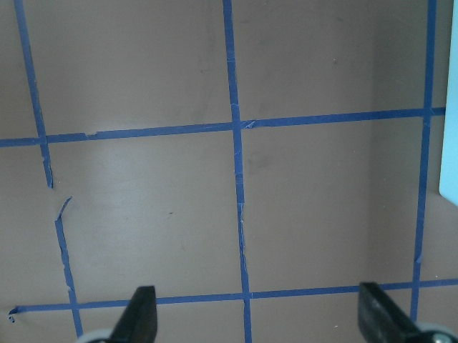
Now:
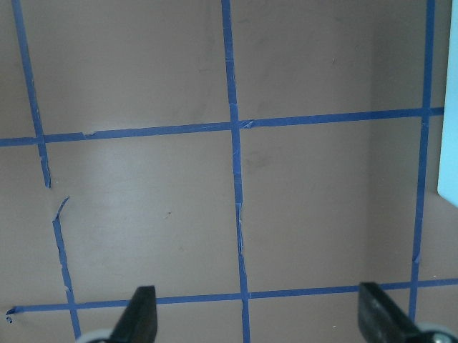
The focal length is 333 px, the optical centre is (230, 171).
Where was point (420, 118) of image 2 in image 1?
[421, 118]
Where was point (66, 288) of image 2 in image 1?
[69, 288]
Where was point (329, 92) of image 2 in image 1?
[330, 92]
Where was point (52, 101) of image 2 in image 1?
[54, 101]
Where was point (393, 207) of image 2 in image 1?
[395, 207]
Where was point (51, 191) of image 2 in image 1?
[53, 192]
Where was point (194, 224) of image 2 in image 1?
[195, 224]
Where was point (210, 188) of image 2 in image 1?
[211, 188]
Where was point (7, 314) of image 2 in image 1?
[10, 313]
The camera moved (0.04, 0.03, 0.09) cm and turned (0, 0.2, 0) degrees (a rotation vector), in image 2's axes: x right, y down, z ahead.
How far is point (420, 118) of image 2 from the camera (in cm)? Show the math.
Match in image 1: (421, 118)
Lens distortion: small
Corrected for the turn = (421, 118) rotated by (0, -0.2, 0) degrees = (419, 118)
Shift in x = 419 - 420 = -1 px, too small to triangulate
Depth by eye ≈ 41.2 cm
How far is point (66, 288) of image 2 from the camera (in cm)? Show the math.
Match in image 1: (69, 288)
Lens distortion: small
Corrected for the turn = (69, 288) rotated by (0, -0.2, 0) degrees = (68, 288)
Shift in x = 68 - 66 = 2 px, too small to triangulate
Depth by eye ≈ 46.9 cm
